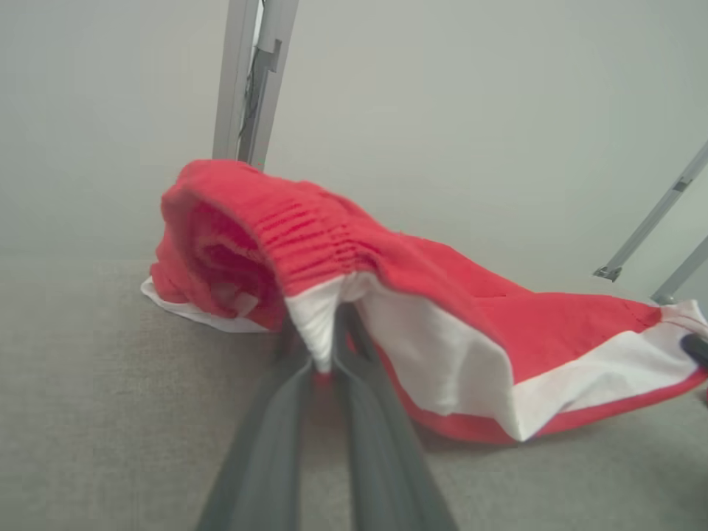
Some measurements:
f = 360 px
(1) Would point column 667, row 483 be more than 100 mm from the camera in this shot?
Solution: yes
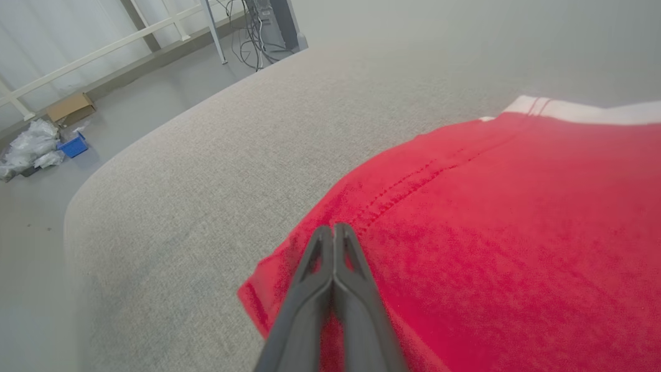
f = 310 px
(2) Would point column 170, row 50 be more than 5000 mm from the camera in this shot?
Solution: no
